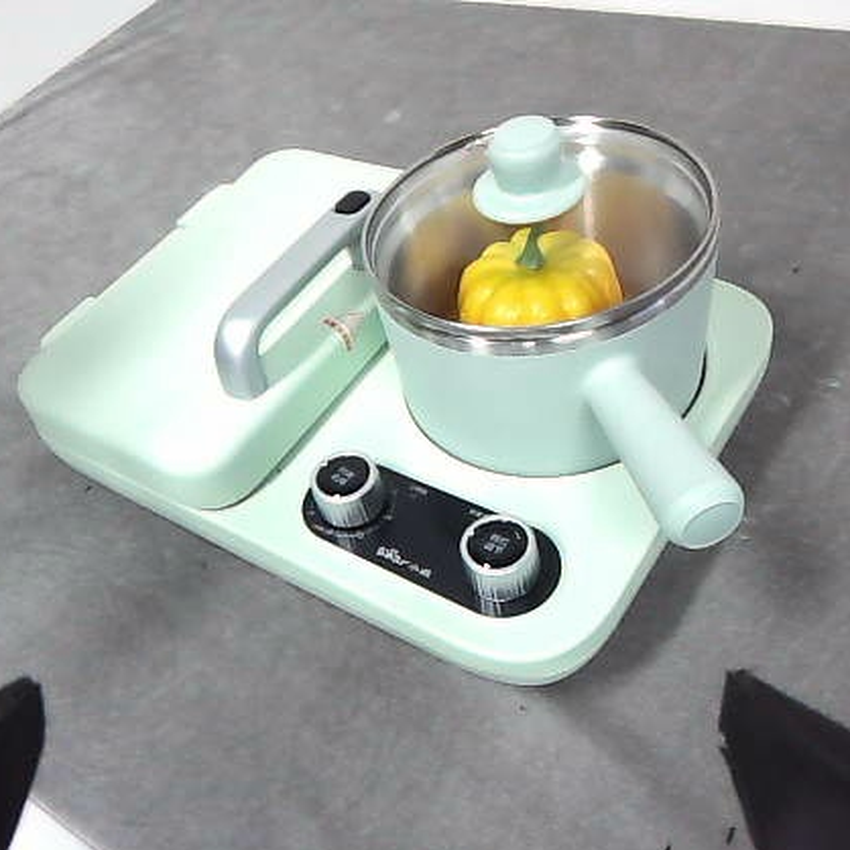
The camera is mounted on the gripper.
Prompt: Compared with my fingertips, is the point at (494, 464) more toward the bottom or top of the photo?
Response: top

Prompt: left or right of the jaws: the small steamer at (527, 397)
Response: right

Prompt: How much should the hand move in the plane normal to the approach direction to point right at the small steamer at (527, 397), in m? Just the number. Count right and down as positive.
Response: (0.063, 0.035)

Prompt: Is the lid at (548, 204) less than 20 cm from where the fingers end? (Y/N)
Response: N

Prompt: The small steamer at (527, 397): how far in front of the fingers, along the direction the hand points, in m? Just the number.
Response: 0.276

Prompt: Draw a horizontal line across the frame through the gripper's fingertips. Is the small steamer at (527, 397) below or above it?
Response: above

